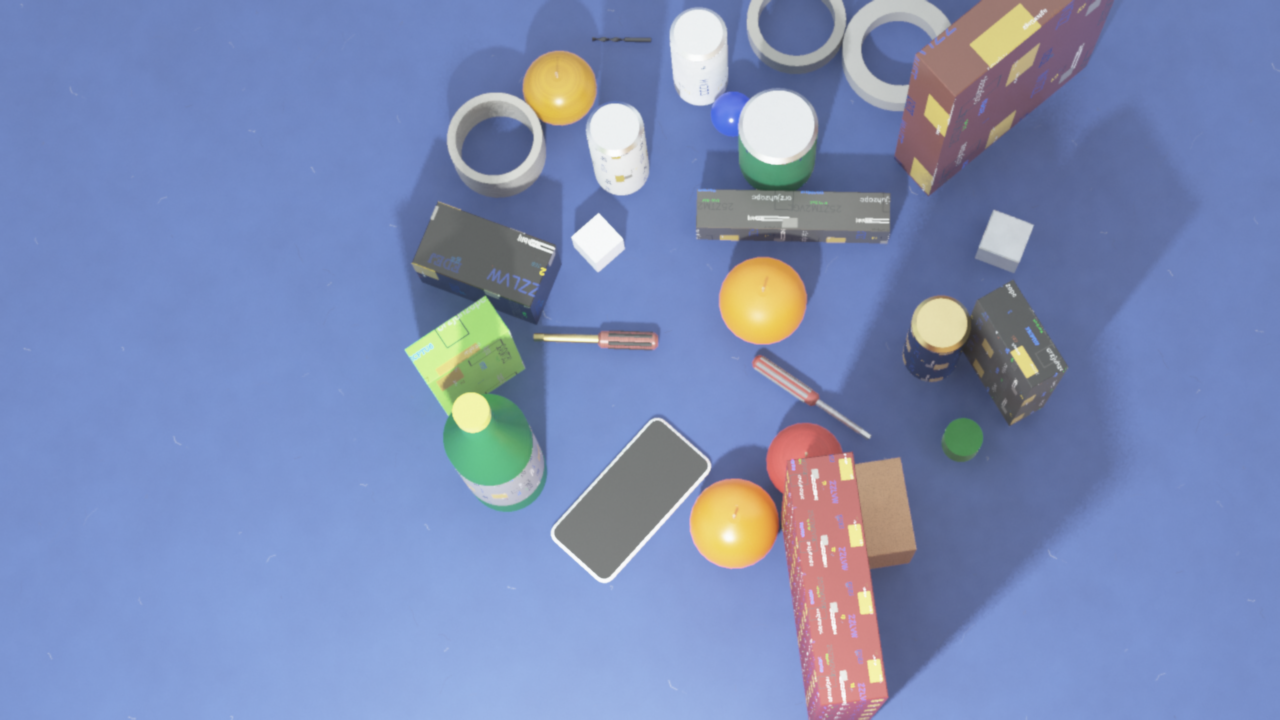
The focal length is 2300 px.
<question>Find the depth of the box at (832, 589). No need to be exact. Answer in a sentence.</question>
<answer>The box at (832, 589) sits about 1.8 metres away.</answer>
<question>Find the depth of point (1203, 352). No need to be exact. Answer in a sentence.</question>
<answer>Point (1203, 352) sits about 2.2 metres away.</answer>
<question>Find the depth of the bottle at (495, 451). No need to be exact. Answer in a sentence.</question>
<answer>The bottle at (495, 451) sits about 2.0 metres away.</answer>
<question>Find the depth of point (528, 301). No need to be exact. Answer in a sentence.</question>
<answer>Point (528, 301) sits about 2.2 metres away.</answer>
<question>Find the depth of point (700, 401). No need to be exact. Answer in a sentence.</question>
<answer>Point (700, 401) sits about 2.2 metres away.</answer>
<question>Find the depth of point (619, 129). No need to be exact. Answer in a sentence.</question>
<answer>Point (619, 129) sits about 2.1 metres away.</answer>
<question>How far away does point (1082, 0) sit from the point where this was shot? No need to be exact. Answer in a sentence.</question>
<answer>It's 2.0 metres away.</answer>
